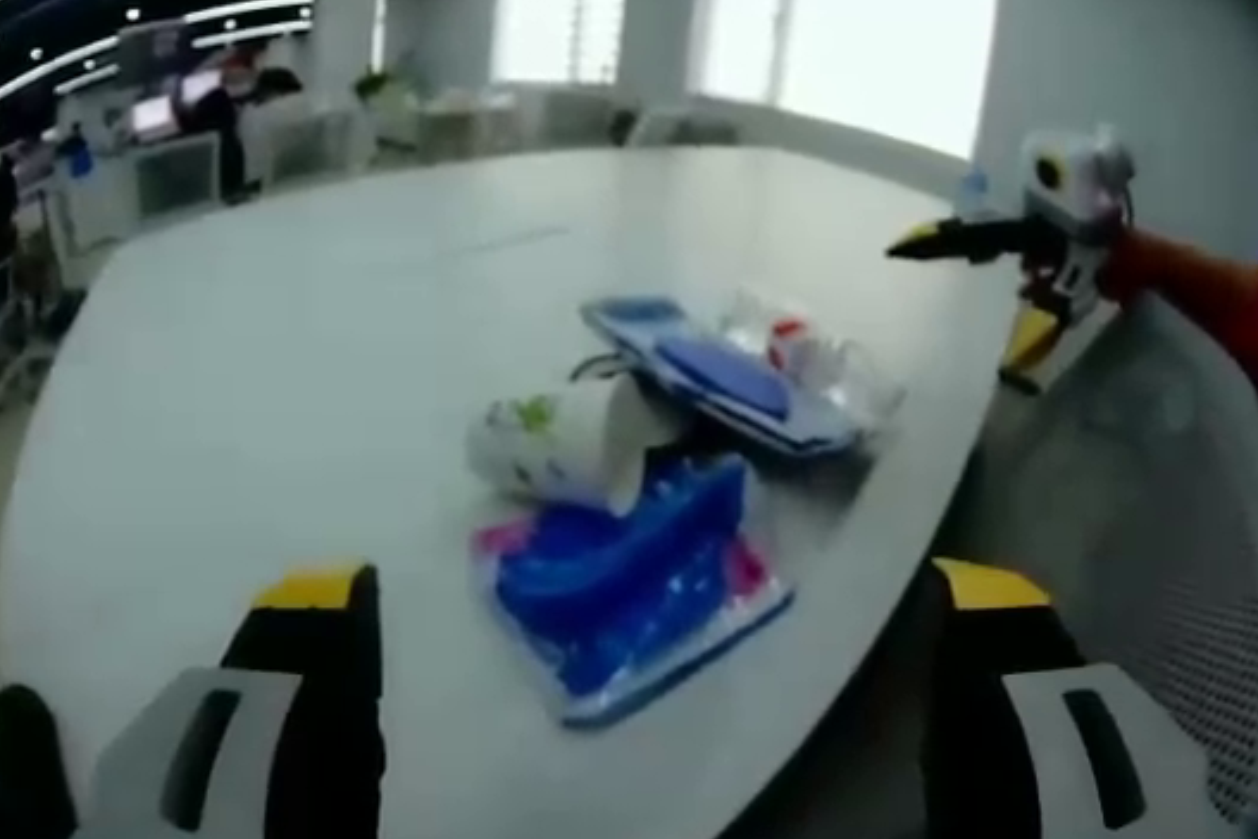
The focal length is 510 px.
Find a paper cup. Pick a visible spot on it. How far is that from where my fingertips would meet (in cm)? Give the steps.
Where the fingertips would meet: at (637, 552), depth ≈ 12.4 cm
Paper cup: at (570, 446), depth ≈ 23.0 cm
Forward = object depth − fingertip depth = 23.0 − 12.4 = 10.6 cm
Right of the fingertips ≈ -3.3 cm
Down from the fingertips ≈ -0.9 cm
Straight-line distance = √(forward² + right² + down²) = √(10.6² + (-3.3)² + (-0.9)²) = 11.1 cm
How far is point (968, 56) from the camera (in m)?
1.68
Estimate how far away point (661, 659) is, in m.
0.19
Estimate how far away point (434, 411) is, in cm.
32.5
